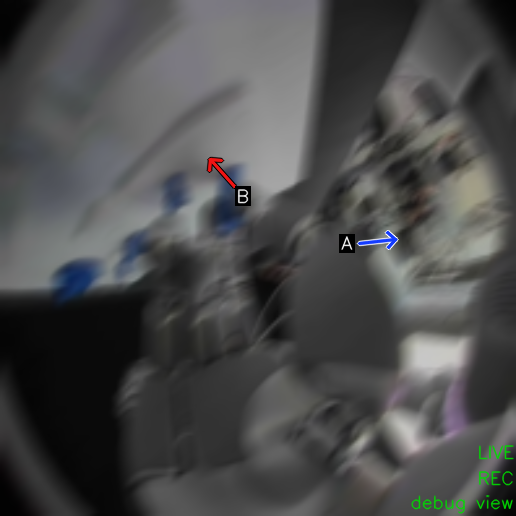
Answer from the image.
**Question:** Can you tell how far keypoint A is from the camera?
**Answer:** 202.7 cm.

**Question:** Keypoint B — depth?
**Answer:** 10.8 cm.

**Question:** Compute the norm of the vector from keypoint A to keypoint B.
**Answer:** 303.3 cm.

